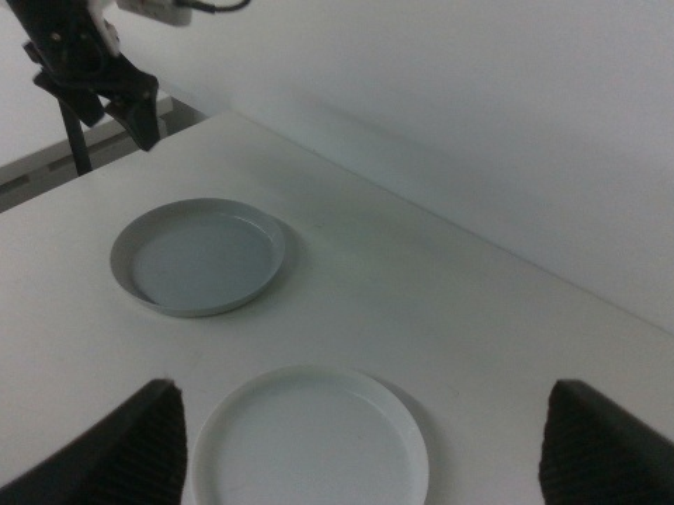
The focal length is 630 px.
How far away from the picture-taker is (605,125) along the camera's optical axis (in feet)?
1.896

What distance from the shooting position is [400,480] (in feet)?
1.637

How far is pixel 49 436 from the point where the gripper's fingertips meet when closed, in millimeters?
490

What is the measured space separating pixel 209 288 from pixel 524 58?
15.05 inches

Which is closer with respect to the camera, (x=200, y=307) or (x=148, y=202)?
(x=200, y=307)

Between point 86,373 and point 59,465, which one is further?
point 86,373

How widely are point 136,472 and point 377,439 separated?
0.456 metres

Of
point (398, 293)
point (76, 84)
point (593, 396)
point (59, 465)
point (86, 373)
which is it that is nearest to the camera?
point (59, 465)

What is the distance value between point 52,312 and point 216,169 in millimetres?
288

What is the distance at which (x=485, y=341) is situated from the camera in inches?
24.35

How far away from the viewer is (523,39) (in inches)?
23.12

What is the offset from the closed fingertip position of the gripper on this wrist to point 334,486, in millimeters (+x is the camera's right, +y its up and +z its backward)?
(-7, -149, -376)

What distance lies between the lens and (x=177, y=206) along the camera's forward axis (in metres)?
0.739

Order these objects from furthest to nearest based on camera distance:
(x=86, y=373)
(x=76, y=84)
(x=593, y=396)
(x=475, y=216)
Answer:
(x=475, y=216) > (x=86, y=373) > (x=76, y=84) > (x=593, y=396)

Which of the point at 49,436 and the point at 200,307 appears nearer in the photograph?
the point at 49,436

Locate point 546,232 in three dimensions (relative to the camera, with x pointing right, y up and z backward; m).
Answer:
(0.223, 0.022, -0.681)

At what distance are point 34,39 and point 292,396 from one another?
0.357 meters

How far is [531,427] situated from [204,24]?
0.665 m

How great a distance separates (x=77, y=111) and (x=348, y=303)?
31.3 cm

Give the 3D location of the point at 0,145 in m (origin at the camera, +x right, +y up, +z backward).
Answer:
(-0.455, 0.145, -0.855)

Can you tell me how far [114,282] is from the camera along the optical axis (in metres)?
0.664

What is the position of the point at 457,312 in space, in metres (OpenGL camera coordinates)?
(0.122, -0.061, -0.646)

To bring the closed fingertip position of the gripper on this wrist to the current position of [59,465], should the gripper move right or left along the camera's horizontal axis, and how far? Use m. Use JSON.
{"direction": "left", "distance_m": 0.042}

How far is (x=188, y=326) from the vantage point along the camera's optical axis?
0.622m

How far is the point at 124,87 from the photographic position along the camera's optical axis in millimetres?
537

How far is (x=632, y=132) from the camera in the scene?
0.565 m

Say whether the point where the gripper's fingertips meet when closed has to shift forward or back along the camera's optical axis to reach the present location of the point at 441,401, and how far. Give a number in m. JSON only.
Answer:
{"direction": "forward", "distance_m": 0.445}
